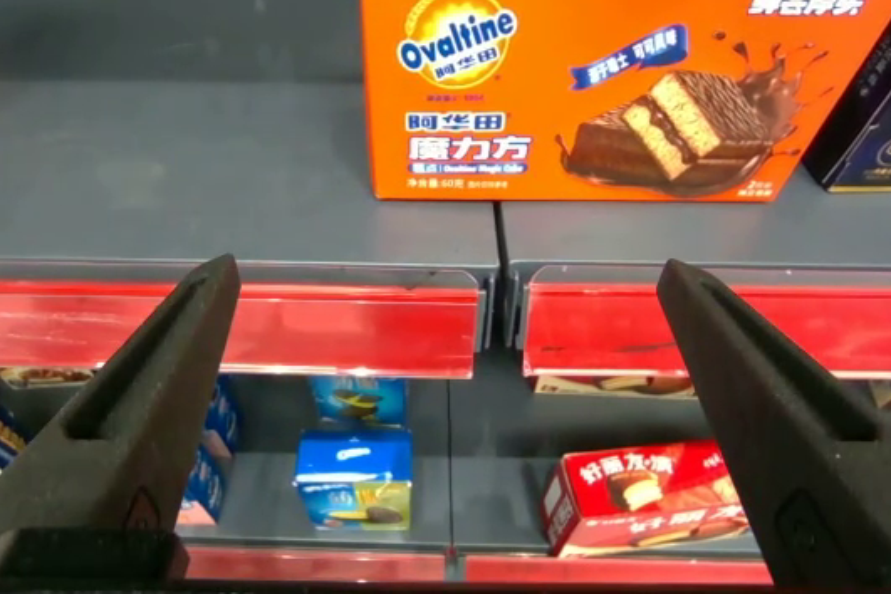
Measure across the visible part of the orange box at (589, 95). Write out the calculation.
Physical size: about 16.9 cm
Opposite edges: (368, 95), (839, 95)
Size in the image = 839 - 368 = 471 px
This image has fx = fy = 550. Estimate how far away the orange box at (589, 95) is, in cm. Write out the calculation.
Distance from the camera = focal length * physical size / size in the image = 550 * 16.9 / 471 = 19.7 cm
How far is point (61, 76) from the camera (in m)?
0.314
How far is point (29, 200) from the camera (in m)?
0.246
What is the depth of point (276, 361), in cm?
22.6
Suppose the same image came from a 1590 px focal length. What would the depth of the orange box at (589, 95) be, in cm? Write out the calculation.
Distance from the camera = focal length * physical size / size in the image = 1590 * 16.9 / 471 = 57.1 cm
